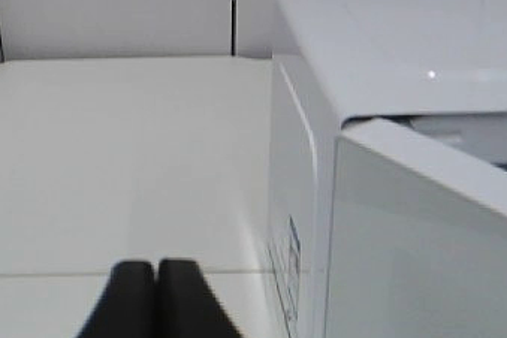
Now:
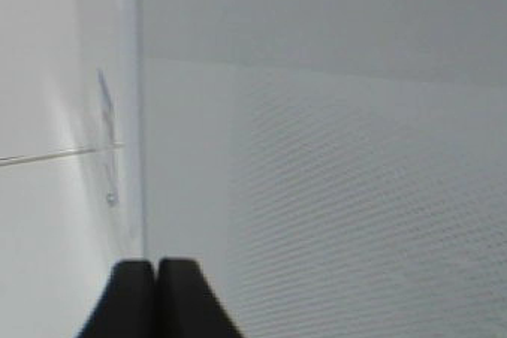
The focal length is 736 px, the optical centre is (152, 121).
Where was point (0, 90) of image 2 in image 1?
[199, 207]
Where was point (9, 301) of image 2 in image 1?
out of view
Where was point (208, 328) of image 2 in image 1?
on the gripper
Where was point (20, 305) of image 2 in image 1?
out of view
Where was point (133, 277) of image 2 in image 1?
on the gripper
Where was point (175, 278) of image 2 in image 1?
on the gripper
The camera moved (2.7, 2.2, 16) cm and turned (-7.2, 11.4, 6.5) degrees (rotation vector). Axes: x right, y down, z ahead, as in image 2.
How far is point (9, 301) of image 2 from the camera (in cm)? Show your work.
Same point in image 1: out of view, so can't triangulate
Depth by eye: about 43.1 cm
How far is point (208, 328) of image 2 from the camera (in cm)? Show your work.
Same point in image 1: it moves with the camera, so can't triangulate
Depth by eye: about 9.4 cm
